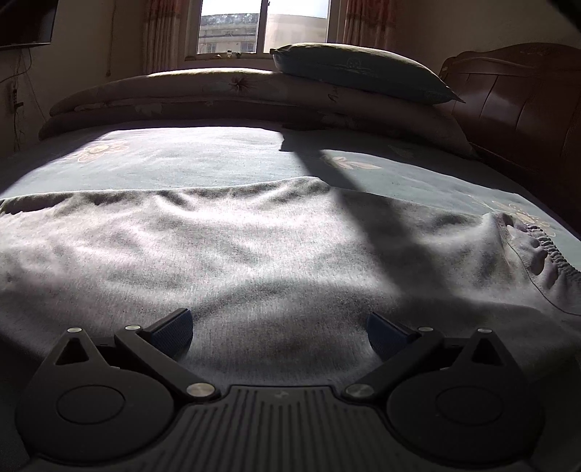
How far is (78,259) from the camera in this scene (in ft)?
0.56

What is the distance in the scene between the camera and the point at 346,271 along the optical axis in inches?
7.10

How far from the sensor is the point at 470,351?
2.49 inches

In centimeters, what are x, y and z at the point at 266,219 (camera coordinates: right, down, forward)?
(-1.3, -2.7, 24.4)

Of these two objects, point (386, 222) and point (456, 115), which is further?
point (456, 115)

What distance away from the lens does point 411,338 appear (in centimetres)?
8.6

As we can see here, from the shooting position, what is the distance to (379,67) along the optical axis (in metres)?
0.75

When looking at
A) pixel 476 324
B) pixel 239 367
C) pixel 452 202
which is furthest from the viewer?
pixel 452 202

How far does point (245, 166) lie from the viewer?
399 millimetres

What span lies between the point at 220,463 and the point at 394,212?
0.27m

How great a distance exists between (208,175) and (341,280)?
0.861 ft

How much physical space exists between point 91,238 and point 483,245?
0.37 meters

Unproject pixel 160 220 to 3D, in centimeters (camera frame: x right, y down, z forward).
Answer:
(-10.9, -2.6, 22.7)

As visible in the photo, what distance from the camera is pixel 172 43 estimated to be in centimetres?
180.4

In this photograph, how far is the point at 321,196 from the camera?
287 millimetres

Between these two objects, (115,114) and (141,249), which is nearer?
(141,249)

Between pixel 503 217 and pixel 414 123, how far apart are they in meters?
0.75

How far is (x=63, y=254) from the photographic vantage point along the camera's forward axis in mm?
173

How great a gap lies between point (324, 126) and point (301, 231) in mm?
782

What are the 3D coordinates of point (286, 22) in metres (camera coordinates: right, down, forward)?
(0.050, -2.173, 1.910)

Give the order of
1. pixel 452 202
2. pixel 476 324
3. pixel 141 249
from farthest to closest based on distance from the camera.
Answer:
pixel 452 202 → pixel 141 249 → pixel 476 324

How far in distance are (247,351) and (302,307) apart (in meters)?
0.04

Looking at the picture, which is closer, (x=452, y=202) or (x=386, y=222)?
(x=386, y=222)
